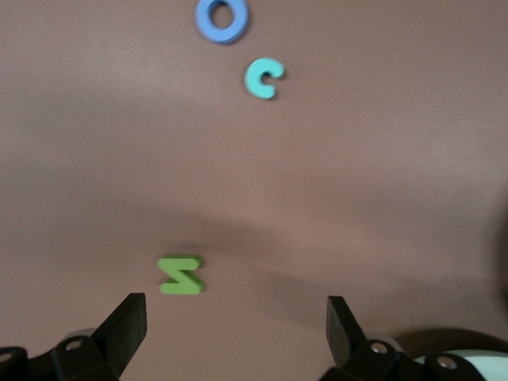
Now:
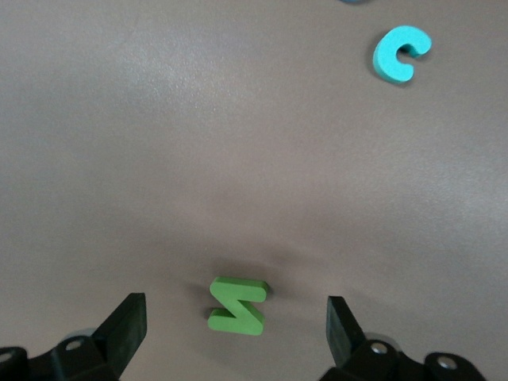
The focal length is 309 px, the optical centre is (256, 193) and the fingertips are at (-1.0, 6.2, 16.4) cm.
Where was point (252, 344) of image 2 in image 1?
[192, 301]
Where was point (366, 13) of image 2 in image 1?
[235, 50]
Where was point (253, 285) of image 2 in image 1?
[189, 257]
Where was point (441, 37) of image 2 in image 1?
[289, 64]
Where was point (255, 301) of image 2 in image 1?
[191, 269]
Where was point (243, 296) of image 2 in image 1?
[182, 267]
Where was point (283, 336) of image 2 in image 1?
[217, 293]
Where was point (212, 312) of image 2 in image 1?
[162, 280]
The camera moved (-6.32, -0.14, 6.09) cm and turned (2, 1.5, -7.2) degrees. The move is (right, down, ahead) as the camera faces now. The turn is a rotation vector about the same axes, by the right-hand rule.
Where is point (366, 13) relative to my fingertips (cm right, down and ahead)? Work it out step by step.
Match in image 1: (235, 50)
Lens distortion: small
Without the rotation = (235, 50) rotated by (-2, -1.5, 7.2) degrees = (244, 61)
Parallax in x = 244 - 366 = -122 px
Pixels from centre = 244 - 256 = -12 px
Depth = (focal length · move right - pixels from centre · move ahead) / parallax = (309 · (-6.32) - (-12) · 6.09) / (-122) = (-1952.88 - (-73.08)) / (-122) = -1879.8 / (-122) = 15.4 cm
Right of the camera = (x - centre x) · depth / focal length = (366 - 256) · 15.4 / 309 = 5.5 cm
Down from the camera = (y - centre y) · depth / focal length = (13 - 193) · 15.4 / 309 = -9.0 cm
From the fingertips = (right, down, depth) - fingertips = (5.5, -9.0, 15.4) - (-1.0, 6.2, 16.4) = (6.5, -15.2, -1.0) cm
Between the fingers? no
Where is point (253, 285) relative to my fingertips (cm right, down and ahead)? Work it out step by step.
Match in image 1: (189, 257)
Lens distortion: small
Without the rotation = (189, 257) rotated by (-2, -1.5, 7.2) degrees = (172, 259)
Parallax in x = 172 - 253 = -81 px
Pixels from centre = 172 - 256 = -84 px
Depth = (focal length · move right - pixels from centre · move ahead) / parallax = (309 · (-6.32) - (-84) · 6.09) / (-81) = (-1952.88 - (-511.56)) / (-81) = -1441.32 / (-81) = 17.8 cm
Right of the camera = (x - centre x) · depth / focal length = (253 - 256) · 17.8 / 309 = -0.2 cm
Down from the camera = (y - centre y) · depth / focal length = (285 - 193) · 17.8 / 309 = 5.3 cm
From the fingertips = (right, down, depth) - fingertips = (-0.2, 5.3, 17.8) - (-1.0, 6.2, 16.4) = (0.8, -0.9, 1.4) cm
Between the fingers? maybe
